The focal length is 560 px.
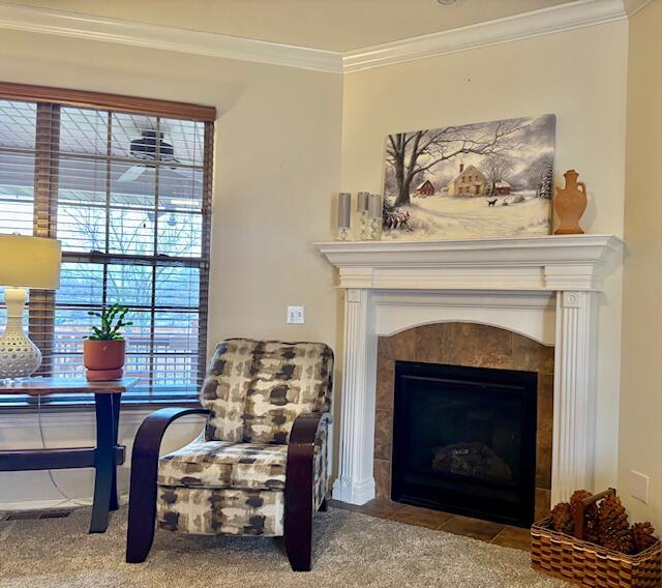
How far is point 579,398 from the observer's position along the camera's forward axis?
2570 millimetres

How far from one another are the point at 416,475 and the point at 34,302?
2.37 metres

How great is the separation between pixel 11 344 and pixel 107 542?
3.42 feet

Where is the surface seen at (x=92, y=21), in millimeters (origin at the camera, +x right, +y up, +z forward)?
(-1310, 1497, 3049)

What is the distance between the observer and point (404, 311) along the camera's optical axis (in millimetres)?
3172

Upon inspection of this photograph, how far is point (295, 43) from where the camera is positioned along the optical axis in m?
3.23

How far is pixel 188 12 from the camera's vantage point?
294 centimetres

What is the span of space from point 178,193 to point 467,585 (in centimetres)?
252

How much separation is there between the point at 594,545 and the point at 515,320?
1083mm

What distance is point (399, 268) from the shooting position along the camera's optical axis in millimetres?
3047

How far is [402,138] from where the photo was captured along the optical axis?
10.4 feet

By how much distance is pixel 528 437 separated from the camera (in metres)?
2.88

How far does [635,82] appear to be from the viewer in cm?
258

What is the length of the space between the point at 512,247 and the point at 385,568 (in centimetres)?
155

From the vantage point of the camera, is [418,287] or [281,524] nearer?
[281,524]

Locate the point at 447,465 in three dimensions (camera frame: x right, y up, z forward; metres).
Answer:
(0.66, -0.97, 3.15)

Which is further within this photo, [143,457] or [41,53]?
[41,53]

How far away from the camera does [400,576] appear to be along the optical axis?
227cm

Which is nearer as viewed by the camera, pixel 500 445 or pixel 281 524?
pixel 281 524

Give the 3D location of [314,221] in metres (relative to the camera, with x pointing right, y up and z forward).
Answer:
(-0.10, 0.44, 3.34)

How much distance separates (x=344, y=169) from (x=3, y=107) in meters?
1.95
